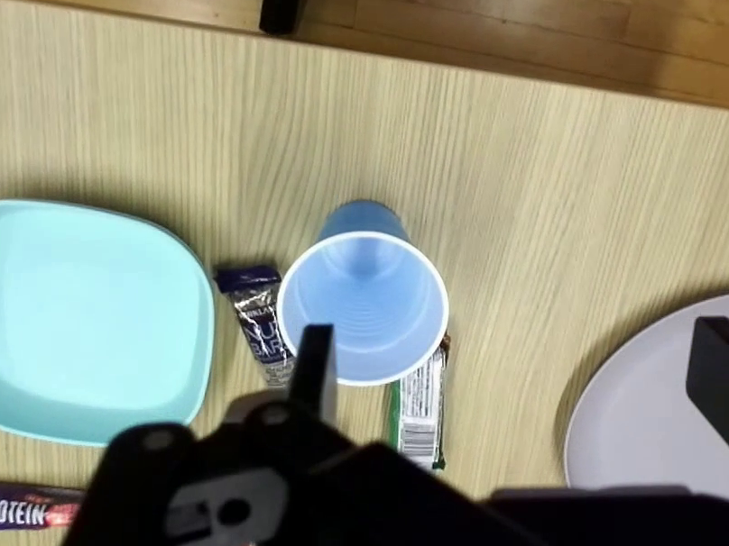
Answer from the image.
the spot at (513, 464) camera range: 0.547 metres
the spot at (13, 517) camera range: 0.525 metres
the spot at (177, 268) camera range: 0.469 metres
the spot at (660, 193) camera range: 0.453 metres
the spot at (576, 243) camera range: 0.467 metres
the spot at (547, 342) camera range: 0.500 metres
